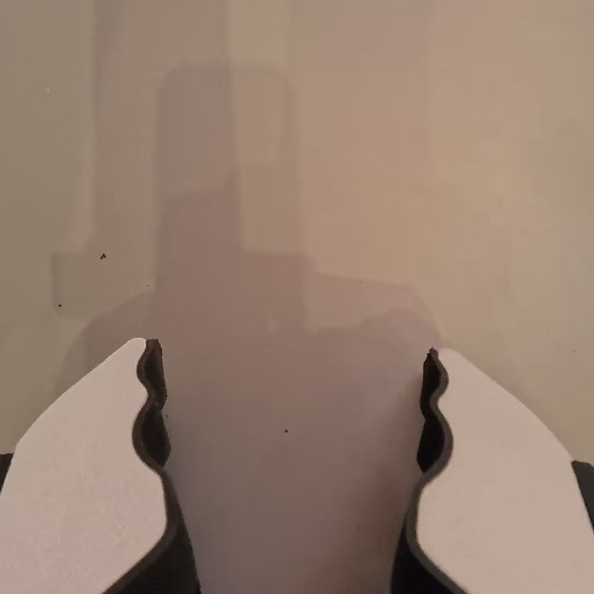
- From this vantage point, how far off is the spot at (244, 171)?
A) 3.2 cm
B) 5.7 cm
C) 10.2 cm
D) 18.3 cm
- D) 18.3 cm
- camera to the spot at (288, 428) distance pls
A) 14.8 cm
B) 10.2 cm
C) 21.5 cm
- A) 14.8 cm
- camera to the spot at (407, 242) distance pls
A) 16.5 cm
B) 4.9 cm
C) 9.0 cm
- A) 16.5 cm
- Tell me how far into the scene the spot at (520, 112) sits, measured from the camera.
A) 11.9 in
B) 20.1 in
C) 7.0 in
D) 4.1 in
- C) 7.0 in
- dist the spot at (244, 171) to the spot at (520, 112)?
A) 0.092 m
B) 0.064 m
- A) 0.092 m
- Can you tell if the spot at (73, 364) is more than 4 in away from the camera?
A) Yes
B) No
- A) Yes
